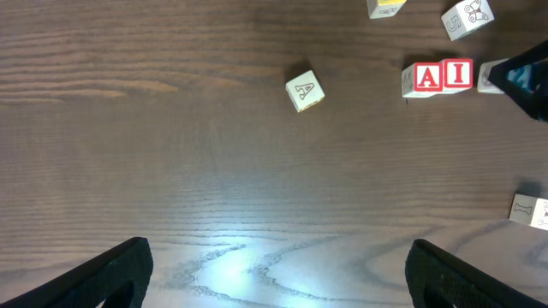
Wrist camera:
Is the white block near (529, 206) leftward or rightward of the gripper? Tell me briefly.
Looks like right.
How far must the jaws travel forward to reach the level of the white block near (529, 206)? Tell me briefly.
Around 16.4 cm to go.
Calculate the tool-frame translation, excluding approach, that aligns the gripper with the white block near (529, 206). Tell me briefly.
Move 26.5 cm to the right and 10.3 cm down.
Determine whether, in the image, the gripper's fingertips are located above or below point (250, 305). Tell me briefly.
The gripper's fingertips appear above point (250, 305) in the image.
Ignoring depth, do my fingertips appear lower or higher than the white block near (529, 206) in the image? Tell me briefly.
In the image, the fingertips appear lower than the white block near (529, 206).
